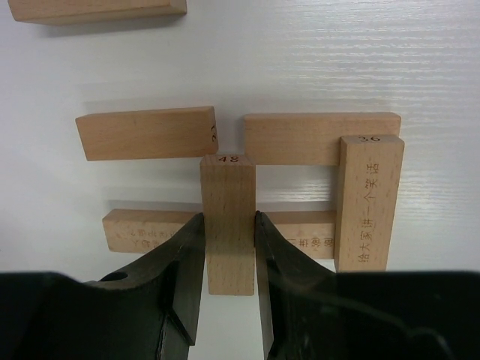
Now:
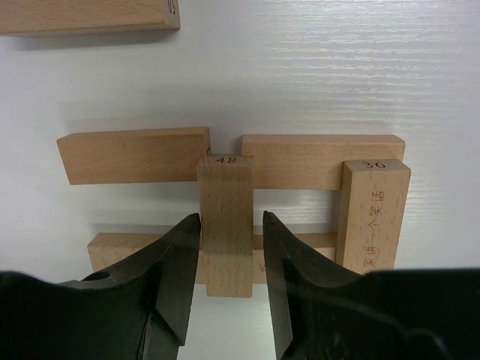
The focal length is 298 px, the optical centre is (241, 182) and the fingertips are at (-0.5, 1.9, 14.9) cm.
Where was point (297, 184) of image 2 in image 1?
[296, 160]
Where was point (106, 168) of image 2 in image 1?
[119, 144]
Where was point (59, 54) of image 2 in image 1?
[79, 40]
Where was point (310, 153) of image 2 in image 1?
[308, 129]
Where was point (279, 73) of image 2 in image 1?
[279, 54]
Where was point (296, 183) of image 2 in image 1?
[295, 159]
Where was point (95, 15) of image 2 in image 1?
[109, 0]
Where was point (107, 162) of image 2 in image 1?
[120, 138]
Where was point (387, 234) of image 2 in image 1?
[383, 207]
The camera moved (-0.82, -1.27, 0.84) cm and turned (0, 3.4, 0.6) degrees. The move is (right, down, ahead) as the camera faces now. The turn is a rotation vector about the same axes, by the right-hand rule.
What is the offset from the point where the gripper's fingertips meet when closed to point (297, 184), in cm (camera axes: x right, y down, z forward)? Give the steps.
Same point in image 1: (296, 160)
Lens distortion: small
Corrected for the turn = (296, 160) rotated by (0, -3.4, -0.6) degrees = (278, 160)
Shift in y = 160 - 184 = -24 px
Pixels from centre = 160 - 182 = -22 px
Depth = (focal length * move down - pixels from centre * move ahead) / shift = (298 * (-1.27) - (-22) * 0.84) / (-24) = (-378.46 - (-18.48)) / (-24) = -359.98 / (-24) = 15.0 cm
Right of the camera = (x - centre x) * depth / focal length = (297 - 241) * 15.0 / 298 = 2.8 cm
Down from the camera = (y - centre y) * depth / focal length = (184 - 182) * 15.0 / 298 = 0.1 cm
Offset = (right, down, depth) - fingertips = (2.8, 0.1, 15.0) - (-0.5, 1.9, 14.9) = (3.3, -1.8, 0.1) cm
Between the fingers? maybe
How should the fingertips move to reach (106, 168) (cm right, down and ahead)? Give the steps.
Same point in image 1: (119, 144)
Lens distortion: small
Corrected for the turn = (119, 144) rotated by (0, -3.4, -0.6) degrees = (97, 144)
Shift in y = 144 - 168 = -24 px
Pixels from centre = 144 - 182 = -38 px
Depth = (focal length * move down - pixels from centre * move ahead) / shift = (298 * (-1.27) - (-38) * 0.84) / (-24) = (-378.46 - (-31.92)) / (-24) = -346.54 / (-24) = 14.4 cm
Right of the camera = (x - centre x) * depth / focal length = (106 - 241) * 14.4 / 298 = -6.5 cm
Down from the camera = (y - centre y) * depth / focal length = (168 - 182) * 14.4 / 298 = -0.7 cm
Offset = (right, down, depth) - fingertips = (-6.5, -0.7, 14.4) - (-0.5, 1.9, 14.9) = (-6.0, -2.6, -0.5) cm
Between the fingers? no
